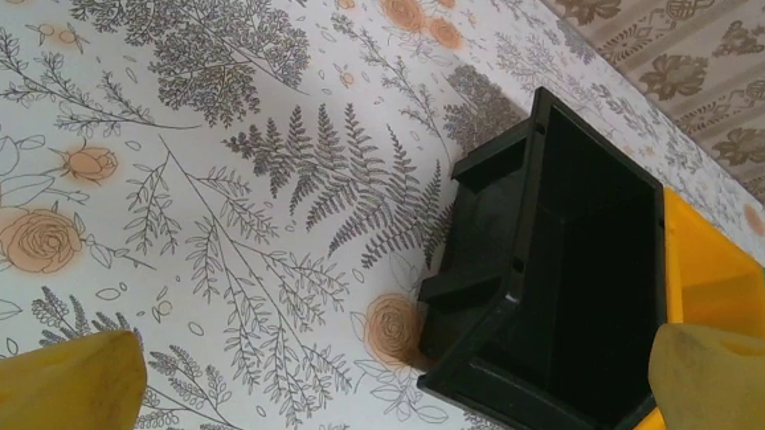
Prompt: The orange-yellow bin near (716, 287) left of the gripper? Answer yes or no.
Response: No.

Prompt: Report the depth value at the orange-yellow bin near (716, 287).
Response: 0.375 m.

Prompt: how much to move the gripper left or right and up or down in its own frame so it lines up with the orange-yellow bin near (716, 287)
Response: 0.240 m right, 0.175 m down.

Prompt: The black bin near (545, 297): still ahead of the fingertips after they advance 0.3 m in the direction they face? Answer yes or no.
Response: No.

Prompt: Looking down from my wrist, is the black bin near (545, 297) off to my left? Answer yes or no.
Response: No.

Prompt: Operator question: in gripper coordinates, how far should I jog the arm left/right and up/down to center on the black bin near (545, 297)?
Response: 0.106 m right, 0.164 m down.

